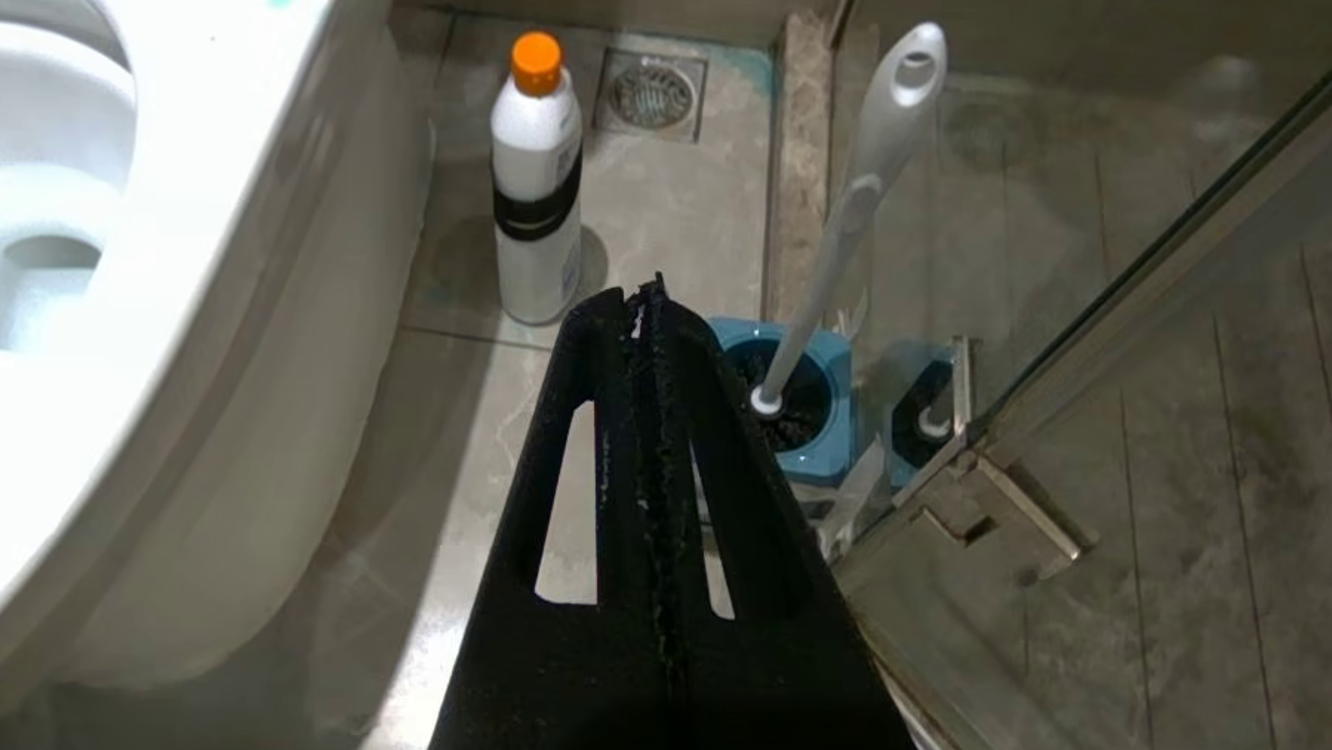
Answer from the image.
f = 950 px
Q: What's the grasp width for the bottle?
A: Roughly 6.2 cm
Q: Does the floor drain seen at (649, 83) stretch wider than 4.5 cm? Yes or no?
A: Yes
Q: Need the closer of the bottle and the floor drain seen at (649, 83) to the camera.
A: The bottle
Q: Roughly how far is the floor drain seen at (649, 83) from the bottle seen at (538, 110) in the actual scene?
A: Roughly 37.9 cm
